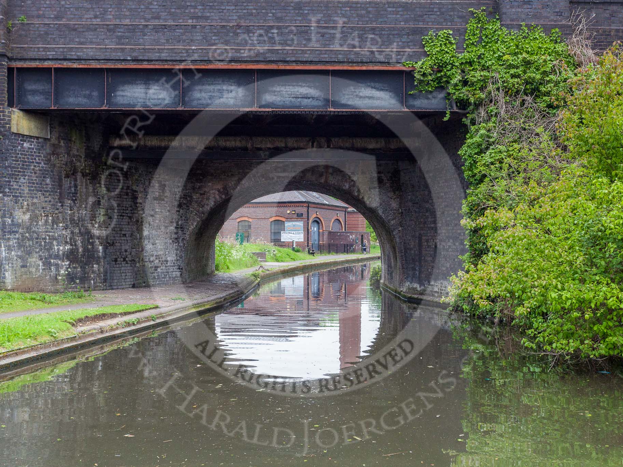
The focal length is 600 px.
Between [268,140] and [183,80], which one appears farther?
[268,140]

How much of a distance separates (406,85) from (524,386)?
8946 millimetres

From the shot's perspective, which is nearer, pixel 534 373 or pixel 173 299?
pixel 534 373

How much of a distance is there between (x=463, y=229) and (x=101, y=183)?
992 cm

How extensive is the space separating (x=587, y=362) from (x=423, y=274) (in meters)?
9.47

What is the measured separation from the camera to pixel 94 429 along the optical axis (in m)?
5.42

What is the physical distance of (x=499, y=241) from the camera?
8658 millimetres

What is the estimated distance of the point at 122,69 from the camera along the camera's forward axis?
14.2 metres

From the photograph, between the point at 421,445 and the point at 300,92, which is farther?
the point at 300,92

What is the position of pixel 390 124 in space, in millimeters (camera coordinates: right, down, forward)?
(2262, -3118, 17193)

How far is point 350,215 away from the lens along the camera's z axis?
2238 inches

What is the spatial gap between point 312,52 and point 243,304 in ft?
23.6

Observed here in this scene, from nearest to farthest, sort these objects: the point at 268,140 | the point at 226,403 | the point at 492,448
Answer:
the point at 492,448 → the point at 226,403 → the point at 268,140

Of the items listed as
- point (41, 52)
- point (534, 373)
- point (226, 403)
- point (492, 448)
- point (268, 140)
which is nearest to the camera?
point (492, 448)

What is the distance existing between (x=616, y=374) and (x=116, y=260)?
1337 centimetres

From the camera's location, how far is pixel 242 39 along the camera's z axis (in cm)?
1435

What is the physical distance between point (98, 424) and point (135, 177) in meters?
13.2

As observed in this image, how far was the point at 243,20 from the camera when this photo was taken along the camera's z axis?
47.5ft

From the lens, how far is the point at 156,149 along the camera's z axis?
17.5 metres

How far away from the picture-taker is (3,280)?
14.0 m

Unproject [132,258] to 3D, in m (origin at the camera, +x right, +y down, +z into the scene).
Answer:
(-5.30, 0.73, 17.73)

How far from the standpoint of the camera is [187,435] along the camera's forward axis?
208 inches

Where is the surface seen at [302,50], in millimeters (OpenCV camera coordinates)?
(-216, -4369, 14319)
